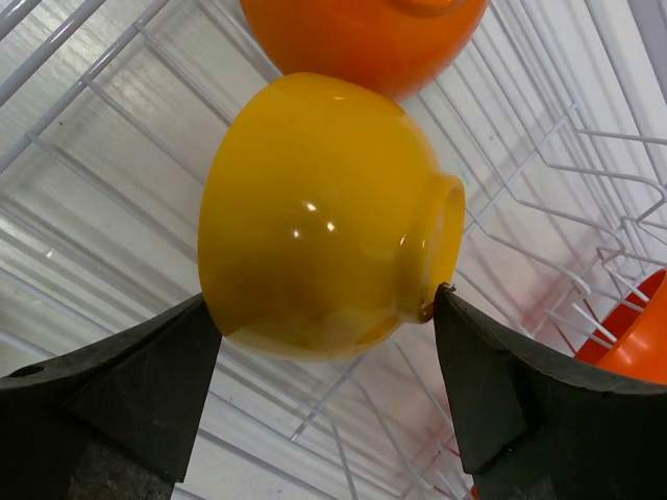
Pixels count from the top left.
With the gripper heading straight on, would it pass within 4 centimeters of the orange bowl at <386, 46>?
no
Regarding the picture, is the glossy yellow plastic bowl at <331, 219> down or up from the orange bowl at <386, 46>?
down
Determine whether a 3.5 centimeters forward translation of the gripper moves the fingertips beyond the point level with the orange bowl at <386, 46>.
no
